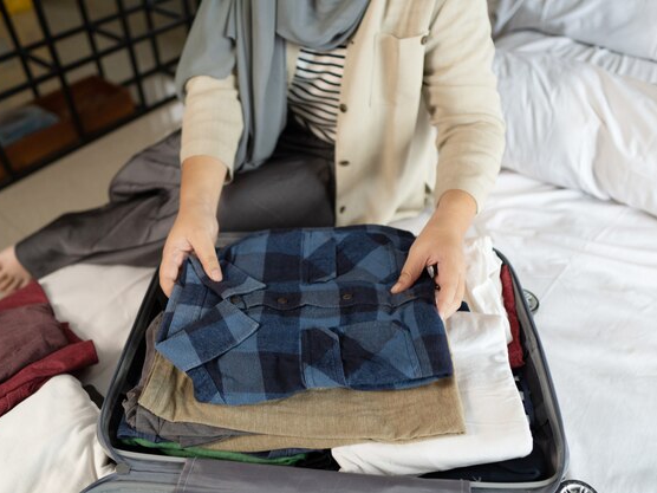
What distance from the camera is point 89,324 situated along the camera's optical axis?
35.7 inches

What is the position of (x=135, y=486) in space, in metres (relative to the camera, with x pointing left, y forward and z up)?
(0.21, 0.59, -0.26)

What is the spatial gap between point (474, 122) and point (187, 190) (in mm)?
445

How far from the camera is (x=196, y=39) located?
2.96 feet

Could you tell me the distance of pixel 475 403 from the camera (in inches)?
23.6

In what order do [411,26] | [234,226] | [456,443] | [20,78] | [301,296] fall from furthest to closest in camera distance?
[20,78]
[234,226]
[411,26]
[301,296]
[456,443]

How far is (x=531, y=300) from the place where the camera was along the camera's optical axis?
87cm

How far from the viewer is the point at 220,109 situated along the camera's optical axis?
894 millimetres

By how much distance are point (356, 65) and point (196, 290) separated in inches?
17.3

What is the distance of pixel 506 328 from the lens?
717 millimetres

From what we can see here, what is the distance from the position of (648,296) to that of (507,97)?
0.46 m

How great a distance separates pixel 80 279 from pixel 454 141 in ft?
2.31

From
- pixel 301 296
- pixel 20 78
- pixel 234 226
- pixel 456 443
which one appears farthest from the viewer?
pixel 20 78

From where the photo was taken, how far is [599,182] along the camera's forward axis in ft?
3.39

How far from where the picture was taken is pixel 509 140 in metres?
1.10

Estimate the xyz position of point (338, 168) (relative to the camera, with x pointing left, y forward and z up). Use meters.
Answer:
(-0.02, 0.95, 0.14)

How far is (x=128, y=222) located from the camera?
1.03 metres

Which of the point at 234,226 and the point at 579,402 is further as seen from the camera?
the point at 234,226

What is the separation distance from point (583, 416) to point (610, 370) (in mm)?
96

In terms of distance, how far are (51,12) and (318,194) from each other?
7.97ft

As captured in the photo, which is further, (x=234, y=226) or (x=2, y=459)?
(x=234, y=226)

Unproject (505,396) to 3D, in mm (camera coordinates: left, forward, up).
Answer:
(-194, 602, -165)

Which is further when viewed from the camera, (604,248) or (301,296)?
(604,248)
